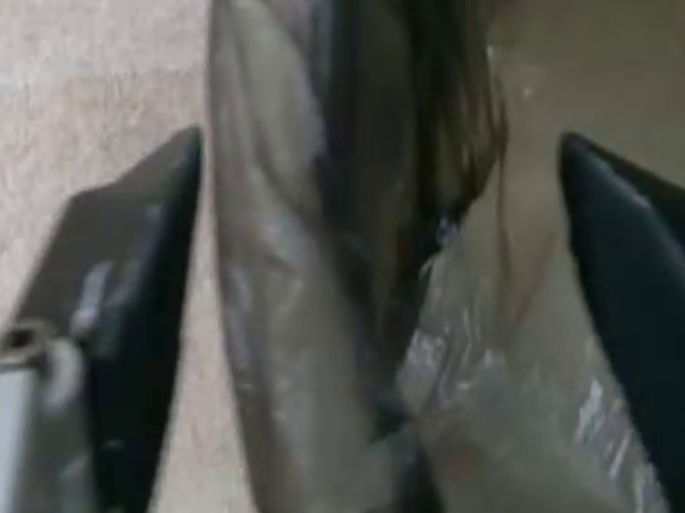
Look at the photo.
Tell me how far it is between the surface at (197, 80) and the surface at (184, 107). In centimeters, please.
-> 1.2 cm
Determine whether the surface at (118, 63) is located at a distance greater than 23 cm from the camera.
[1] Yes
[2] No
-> [1]
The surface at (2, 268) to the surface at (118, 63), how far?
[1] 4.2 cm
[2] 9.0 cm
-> [2]
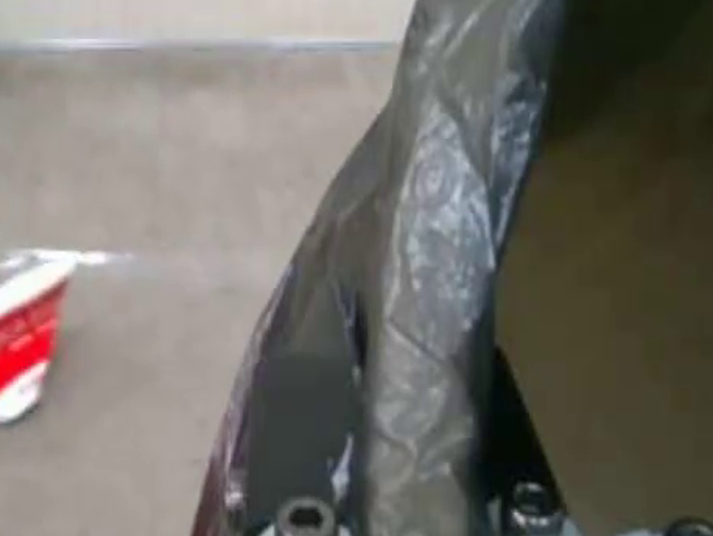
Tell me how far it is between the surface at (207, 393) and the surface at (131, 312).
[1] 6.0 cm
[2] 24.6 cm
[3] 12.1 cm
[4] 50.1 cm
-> [3]
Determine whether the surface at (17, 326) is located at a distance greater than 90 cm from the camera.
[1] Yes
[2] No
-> [2]
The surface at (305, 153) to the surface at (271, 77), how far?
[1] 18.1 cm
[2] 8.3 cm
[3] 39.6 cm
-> [1]
